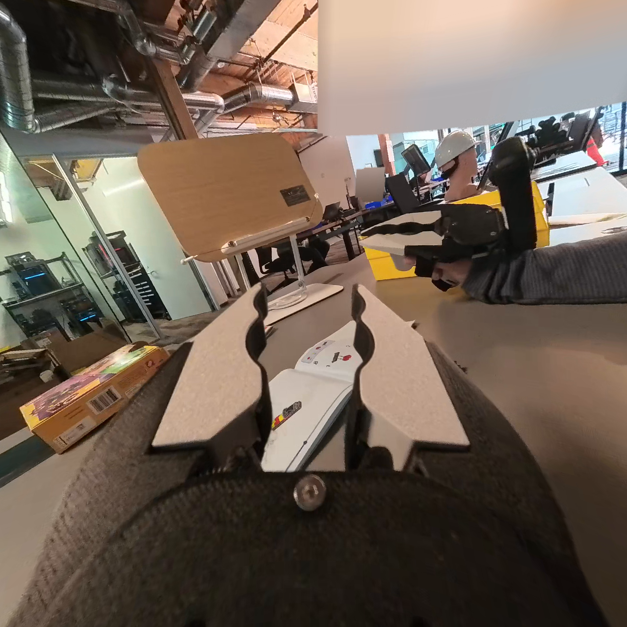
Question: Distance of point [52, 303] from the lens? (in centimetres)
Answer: Somewhere near 477.1 cm.

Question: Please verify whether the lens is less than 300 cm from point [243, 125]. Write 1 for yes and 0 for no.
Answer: 0

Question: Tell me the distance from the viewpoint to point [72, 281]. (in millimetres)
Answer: Roughly 4600 mm from the viewpoint.

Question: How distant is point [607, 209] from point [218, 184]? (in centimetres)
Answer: Approximately 90.8 cm.

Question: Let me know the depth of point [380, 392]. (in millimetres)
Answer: I'd say 75 mm.

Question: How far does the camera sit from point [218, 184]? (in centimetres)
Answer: Looks like 52.0 cm.

